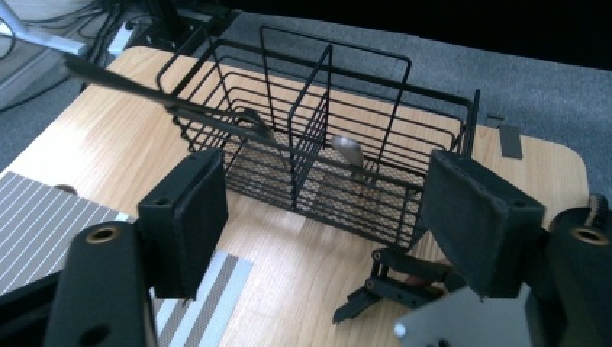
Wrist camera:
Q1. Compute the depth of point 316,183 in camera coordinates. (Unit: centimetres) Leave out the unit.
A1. 32.4

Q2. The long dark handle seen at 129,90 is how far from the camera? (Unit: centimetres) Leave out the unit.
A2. 18.5

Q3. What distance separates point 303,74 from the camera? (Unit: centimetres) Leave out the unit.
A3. 138.3

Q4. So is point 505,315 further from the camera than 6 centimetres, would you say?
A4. Yes

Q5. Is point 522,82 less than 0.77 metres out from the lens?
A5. No

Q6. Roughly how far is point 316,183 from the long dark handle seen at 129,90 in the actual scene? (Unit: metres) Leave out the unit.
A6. 0.190

